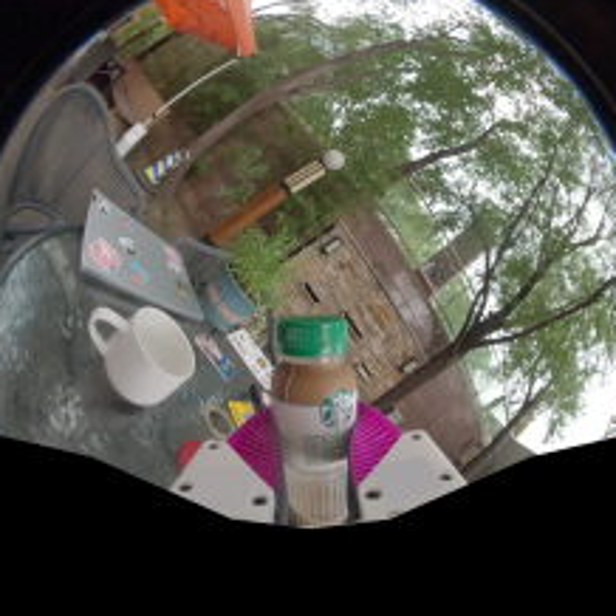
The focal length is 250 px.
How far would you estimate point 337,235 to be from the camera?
131.83 inches

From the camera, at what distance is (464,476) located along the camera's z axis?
3.74m

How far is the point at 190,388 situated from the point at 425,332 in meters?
4.04

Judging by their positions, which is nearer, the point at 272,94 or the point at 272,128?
the point at 272,94

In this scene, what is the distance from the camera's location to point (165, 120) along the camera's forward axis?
266.0cm

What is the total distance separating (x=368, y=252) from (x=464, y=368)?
2962mm

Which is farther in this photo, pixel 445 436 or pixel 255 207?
pixel 445 436

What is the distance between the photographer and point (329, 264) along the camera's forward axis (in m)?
3.41

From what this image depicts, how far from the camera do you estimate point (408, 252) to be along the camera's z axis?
3542 mm

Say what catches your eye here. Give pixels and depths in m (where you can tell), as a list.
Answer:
- white cup [145, 351]
- brick building [357, 286]: 3.495 m
- glass table [52, 343]

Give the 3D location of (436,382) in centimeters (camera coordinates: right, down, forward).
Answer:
(237.1, 139.5, 398.7)

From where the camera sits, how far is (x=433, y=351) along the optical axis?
3.83 meters

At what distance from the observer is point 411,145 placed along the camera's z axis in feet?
9.45

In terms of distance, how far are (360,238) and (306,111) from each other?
215.7 cm

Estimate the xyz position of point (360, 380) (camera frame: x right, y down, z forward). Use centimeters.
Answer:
(82.6, 114.4, 375.6)

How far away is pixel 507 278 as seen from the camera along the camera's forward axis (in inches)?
129.44

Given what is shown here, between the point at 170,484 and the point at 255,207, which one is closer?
the point at 170,484

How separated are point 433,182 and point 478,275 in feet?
6.07
